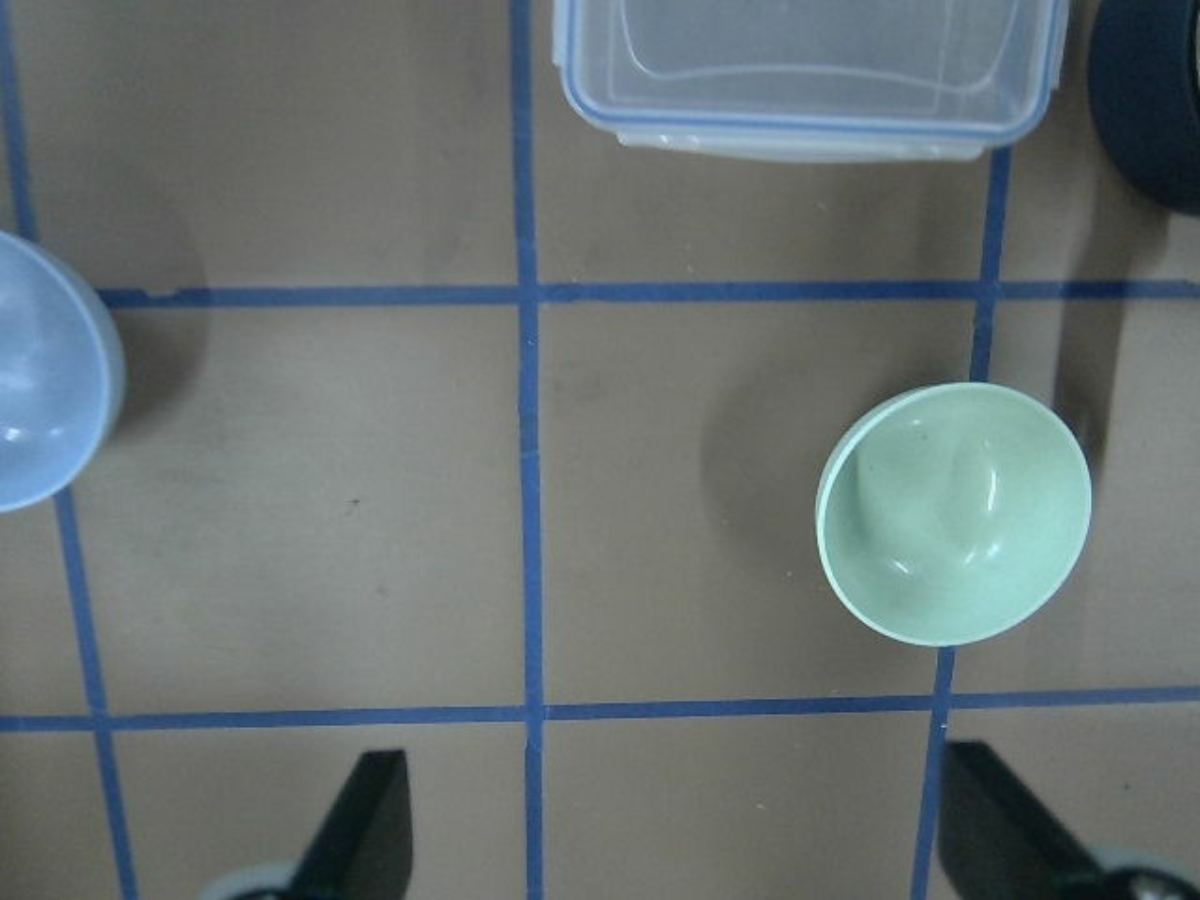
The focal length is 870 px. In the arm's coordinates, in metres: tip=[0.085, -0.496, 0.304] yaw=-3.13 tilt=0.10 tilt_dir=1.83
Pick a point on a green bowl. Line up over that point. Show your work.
Green bowl: pixel (953, 510)
Spot straight below the gripper: (613, 450)
Gap right in the picture ≈ 0.185 m
Gap up in the picture ≈ -0.038 m
Picture right, in the arm's axes = (cos(yaw), sin(yaw)) = (cos(-3.13), sin(-3.13)) = (-1.000, -0.012)
Picture up, in the arm's axes = (-sin(yaw), cos(yaw)) = (0.012, -1.000)
Move = gap right × picture right + gap up × picture up = 0.185 × (-1.000, -0.012) + (-0.038) × (0.012, -1.000) = (-0.185, 0.036) m
New position = tip + move = (0.085, -0.496) + (-0.185, 0.036) = (-0.100, -0.460) m
Length of the move = √((-0.185)² + 0.036²) = 0.188 m
Lined up before moving (within 0.02 m)? 0.188 ≥ 0.02, so no
